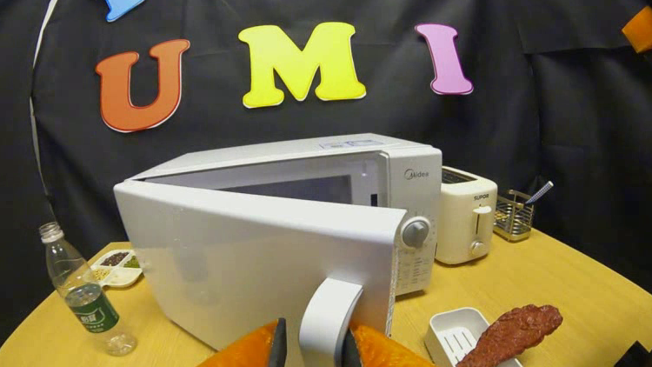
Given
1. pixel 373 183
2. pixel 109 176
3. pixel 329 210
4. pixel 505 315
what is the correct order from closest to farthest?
pixel 329 210, pixel 505 315, pixel 373 183, pixel 109 176

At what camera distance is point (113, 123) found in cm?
61.3

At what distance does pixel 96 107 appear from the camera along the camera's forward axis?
1.908 ft

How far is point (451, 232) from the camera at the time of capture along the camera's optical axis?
1.415ft

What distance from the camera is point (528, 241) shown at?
1.567 ft

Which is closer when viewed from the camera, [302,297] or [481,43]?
[302,297]

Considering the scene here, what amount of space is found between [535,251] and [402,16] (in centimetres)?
85.4

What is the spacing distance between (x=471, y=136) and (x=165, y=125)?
3.132 feet

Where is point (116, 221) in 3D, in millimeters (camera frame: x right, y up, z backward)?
(-632, -121, -657)

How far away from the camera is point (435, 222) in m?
0.349

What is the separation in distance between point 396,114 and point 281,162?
0.599 m

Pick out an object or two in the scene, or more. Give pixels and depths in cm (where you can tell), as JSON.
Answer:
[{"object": "plastic bottle", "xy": [87, 290], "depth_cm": 21.2}, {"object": "food", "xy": [509, 332], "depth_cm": 20.2}, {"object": "door handle", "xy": [329, 332], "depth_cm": 10.7}, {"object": "wire rack", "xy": [515, 215]}, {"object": "small white tray", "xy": [459, 338], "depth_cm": 25.9}, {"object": "small dish", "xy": [118, 268], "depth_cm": 44.5}]

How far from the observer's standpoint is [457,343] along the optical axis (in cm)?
25.3

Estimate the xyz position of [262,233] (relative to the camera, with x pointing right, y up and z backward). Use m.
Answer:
(-0.034, -0.030, -0.143)

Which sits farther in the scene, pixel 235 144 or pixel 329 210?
pixel 235 144

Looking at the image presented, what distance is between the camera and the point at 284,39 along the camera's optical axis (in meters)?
0.722

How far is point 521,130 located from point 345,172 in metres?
0.889

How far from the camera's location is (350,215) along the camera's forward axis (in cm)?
13.2
